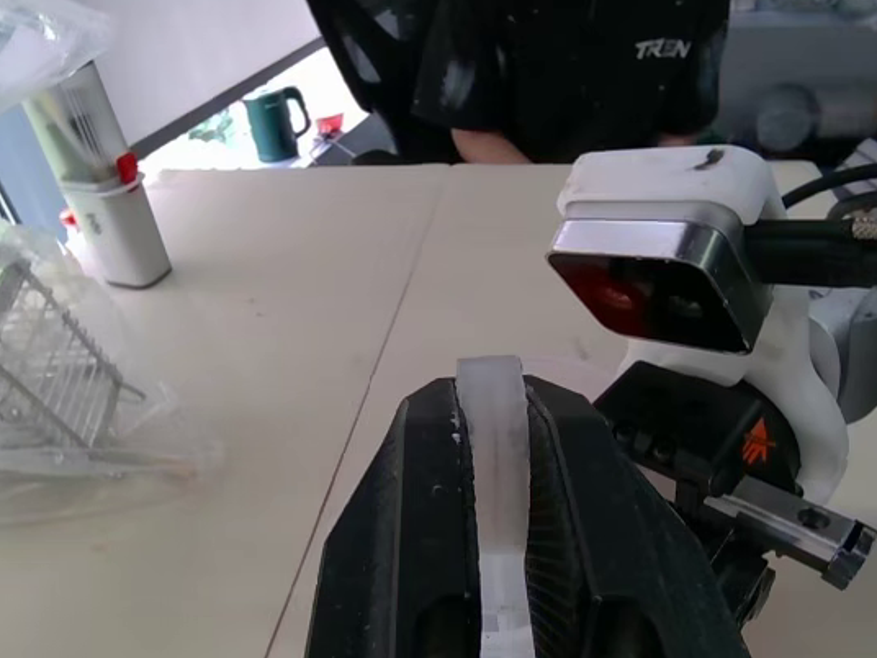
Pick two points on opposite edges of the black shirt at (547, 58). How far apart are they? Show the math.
Real size ≈ 41.5 cm
Edge pixels: (424, 58), (719, 58)
Size in pixels = 719 - 424 = 295 px
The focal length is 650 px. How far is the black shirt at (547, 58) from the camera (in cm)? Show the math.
Depth = focal length × real size / size in pixels = 650 × 41.5 / 295 = 91.4 cm
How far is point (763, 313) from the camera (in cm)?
14.1
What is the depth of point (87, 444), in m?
0.375
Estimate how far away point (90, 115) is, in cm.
50.8
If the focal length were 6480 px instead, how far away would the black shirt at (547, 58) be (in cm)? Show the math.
Depth = focal length × real size / size in pixels = 6480 × 41.5 / 295 = 911.6 cm
